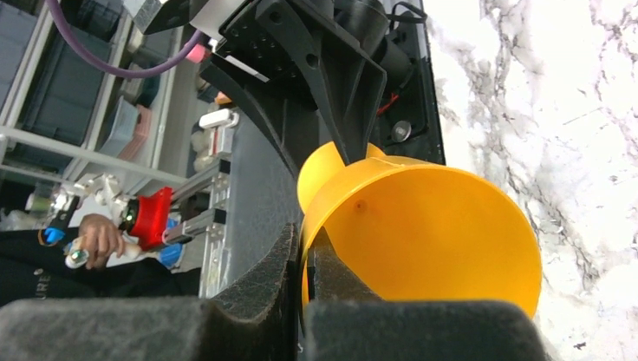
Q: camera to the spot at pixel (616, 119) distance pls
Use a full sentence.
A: The spot at pixel (616, 119) has a depth from the camera of 12.4 inches.
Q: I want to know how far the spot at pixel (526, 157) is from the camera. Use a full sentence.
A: Relative to the camera, the spot at pixel (526, 157) sits at a depth of 14.4 inches.
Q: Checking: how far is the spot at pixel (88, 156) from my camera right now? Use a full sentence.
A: From the lens, the spot at pixel (88, 156) is about 70.9 inches away.
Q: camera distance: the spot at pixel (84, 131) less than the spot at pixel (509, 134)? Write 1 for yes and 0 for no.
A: 0
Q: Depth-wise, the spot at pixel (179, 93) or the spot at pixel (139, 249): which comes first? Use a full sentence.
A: Measured from the camera, the closer of the spot at pixel (179, 93) and the spot at pixel (139, 249) is the spot at pixel (139, 249).
